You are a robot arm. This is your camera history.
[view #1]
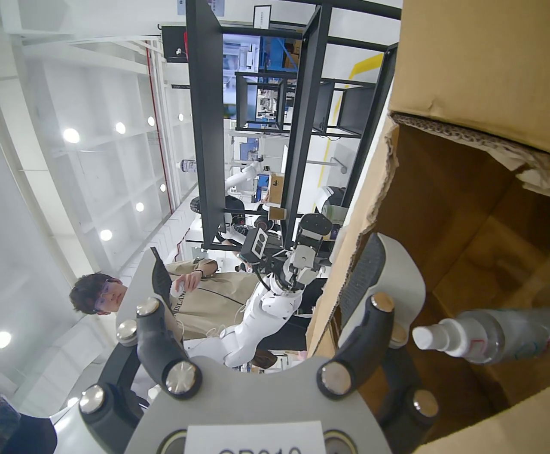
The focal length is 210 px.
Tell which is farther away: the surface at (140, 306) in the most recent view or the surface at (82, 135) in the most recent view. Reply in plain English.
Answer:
Comparing how far the surface at (140, 306) in the most recent view and the surface at (82, 135) in the most recent view are from the camera, the farther is the surface at (82, 135) in the most recent view.
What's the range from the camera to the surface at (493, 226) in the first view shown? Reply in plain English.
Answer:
By my estimate, the surface at (493, 226) in the first view shown is 0.205 meters from the camera.
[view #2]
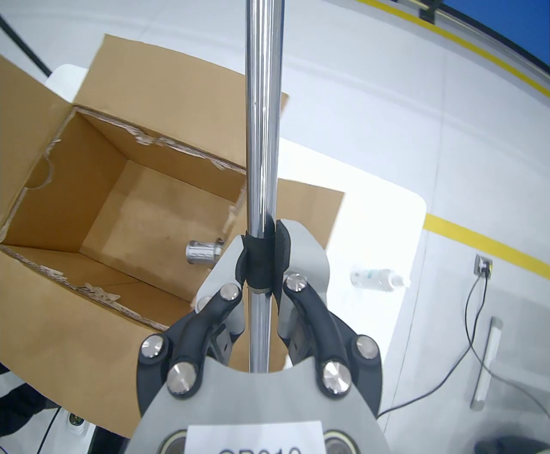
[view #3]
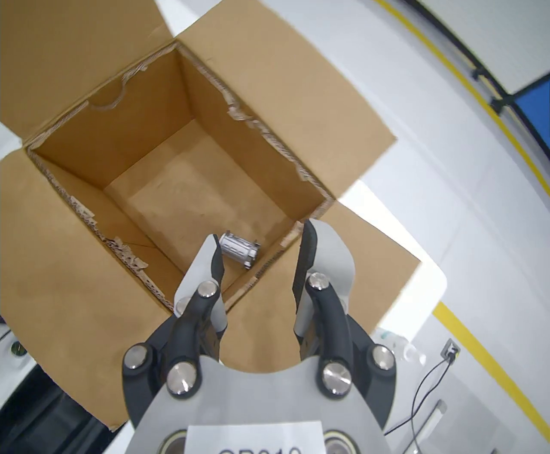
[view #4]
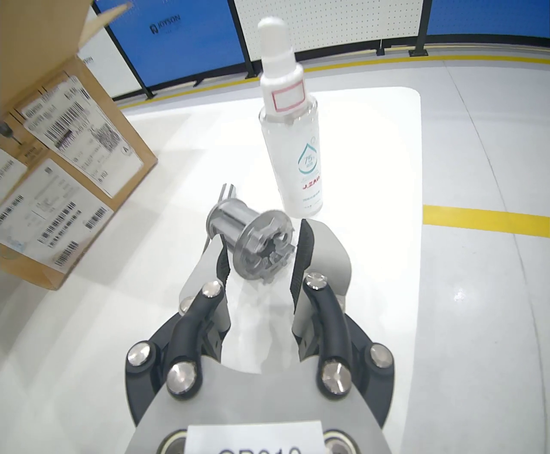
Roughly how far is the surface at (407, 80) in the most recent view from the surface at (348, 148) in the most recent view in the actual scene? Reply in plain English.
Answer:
Measured point to point, the surface at (407, 80) in the most recent view and the surface at (348, 148) in the most recent view are 1.661 meters apart.
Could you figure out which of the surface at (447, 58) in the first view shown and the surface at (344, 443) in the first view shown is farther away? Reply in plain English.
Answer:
Looking at the surface at (447, 58) in the first view shown and the surface at (344, 443) in the first view shown, the one further back is the surface at (447, 58) in the first view shown.
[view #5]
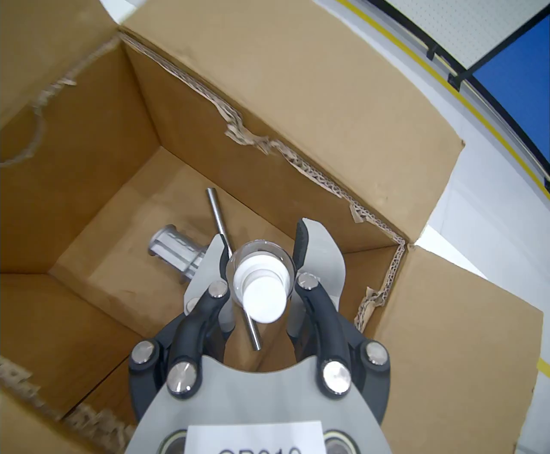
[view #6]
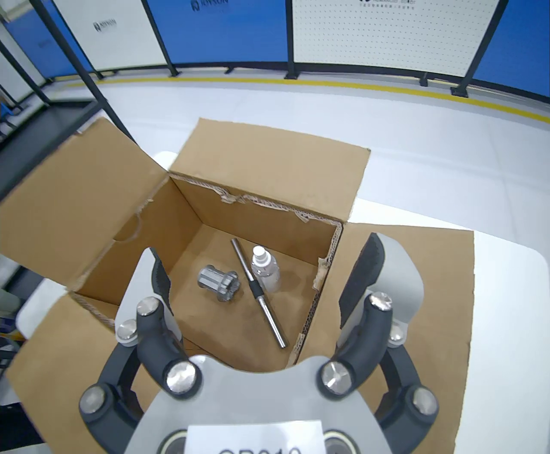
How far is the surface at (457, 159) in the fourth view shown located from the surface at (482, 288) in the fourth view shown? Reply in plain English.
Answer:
The estimated distance from the surface at (482, 288) in the fourth view shown to the surface at (457, 159) in the fourth view shown is 0.618 meters.
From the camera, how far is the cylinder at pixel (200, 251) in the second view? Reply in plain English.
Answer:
The depth of the cylinder at pixel (200, 251) in the second view is 0.364 meters.
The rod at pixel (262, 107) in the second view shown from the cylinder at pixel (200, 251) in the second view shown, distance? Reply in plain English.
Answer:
Taking depth into account, the rod at pixel (262, 107) in the second view shown and the cylinder at pixel (200, 251) in the second view shown are 0.311 meters apart.
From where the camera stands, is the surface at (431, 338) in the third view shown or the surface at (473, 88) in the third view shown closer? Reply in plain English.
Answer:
Between the surface at (473, 88) in the third view shown and the surface at (431, 338) in the third view shown, the nearer to the camera turns out to be the surface at (431, 338) in the third view shown.
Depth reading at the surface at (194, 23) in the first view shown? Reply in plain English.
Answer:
The range from the camera to the surface at (194, 23) in the first view shown is 0.491 meters.
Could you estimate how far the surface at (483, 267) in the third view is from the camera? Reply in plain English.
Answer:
The estimated depth of the surface at (483, 267) in the third view from the camera is 1.259 meters.
